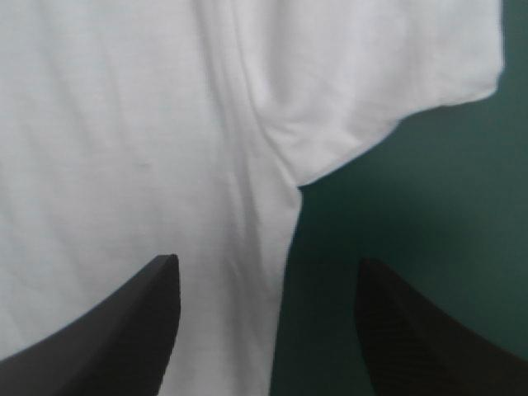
Question: Find the offset of the T-shirt located at column 124, row 124 from the fingertip point, expressed in the gripper frame.
a) right by 2.0 inches, then up by 1.6 inches, then forward by 1.5 inches
b) right by 2.0 inches, then down by 1.6 inches, then forward by 1.5 inches
c) left by 2.0 inches, then up by 1.6 inches, then forward by 1.5 inches
d) left by 2.0 inches, then down by 1.6 inches, then forward by 1.5 inches
Answer: c

